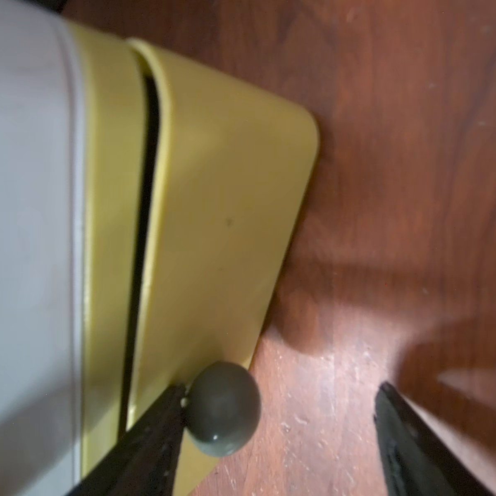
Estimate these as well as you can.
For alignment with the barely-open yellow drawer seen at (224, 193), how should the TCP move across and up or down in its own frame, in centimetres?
left by 1.6 cm and up by 6.6 cm

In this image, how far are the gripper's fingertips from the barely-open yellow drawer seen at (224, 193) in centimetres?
6.9 cm

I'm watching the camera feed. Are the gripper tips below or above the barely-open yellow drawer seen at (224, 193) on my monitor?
below

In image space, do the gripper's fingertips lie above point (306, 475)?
yes

